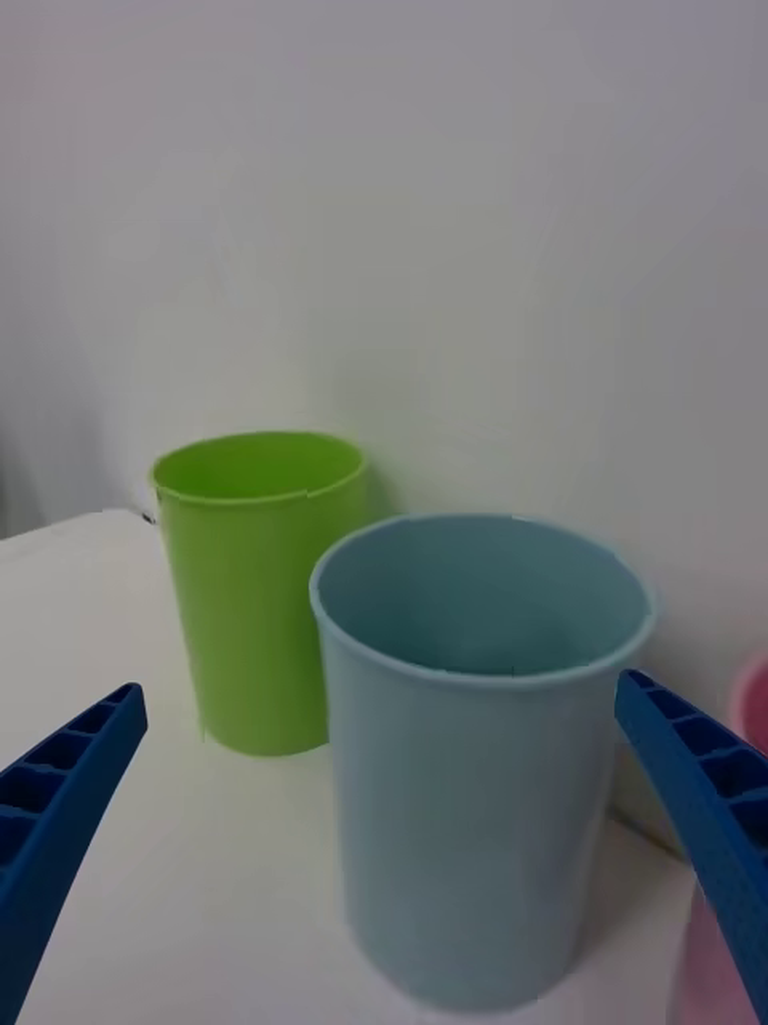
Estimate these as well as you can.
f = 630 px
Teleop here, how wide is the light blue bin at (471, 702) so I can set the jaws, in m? Probably around 0.136 m.
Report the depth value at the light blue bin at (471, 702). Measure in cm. Close to 24.0 cm.
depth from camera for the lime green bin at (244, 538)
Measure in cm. The camera is 42.1 cm from the lime green bin at (244, 538).
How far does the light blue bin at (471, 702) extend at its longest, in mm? Maybe 262 mm.
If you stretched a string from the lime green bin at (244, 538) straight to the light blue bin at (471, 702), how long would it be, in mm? Close to 227 mm.
